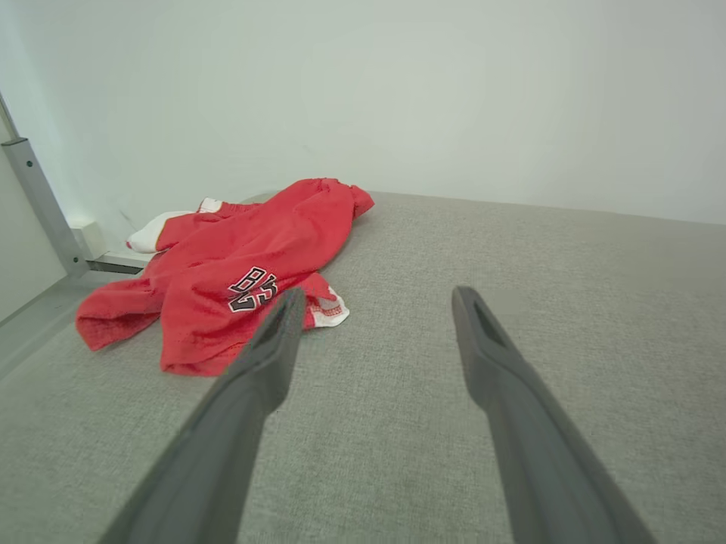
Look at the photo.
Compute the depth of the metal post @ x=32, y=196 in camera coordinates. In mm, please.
Roughly 744 mm.
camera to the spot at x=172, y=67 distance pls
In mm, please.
Roughly 657 mm from the viewpoint.
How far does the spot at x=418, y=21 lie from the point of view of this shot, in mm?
I'd say 541 mm.
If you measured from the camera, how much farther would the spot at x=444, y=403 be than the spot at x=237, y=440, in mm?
Roughly 143 mm farther from the camera.
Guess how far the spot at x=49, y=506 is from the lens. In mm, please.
178 mm or so.
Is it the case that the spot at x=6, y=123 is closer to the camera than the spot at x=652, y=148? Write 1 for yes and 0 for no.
0
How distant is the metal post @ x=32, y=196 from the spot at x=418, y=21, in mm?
About 812 mm apart.
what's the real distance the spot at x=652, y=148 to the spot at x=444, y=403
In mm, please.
It comes to 581 mm.
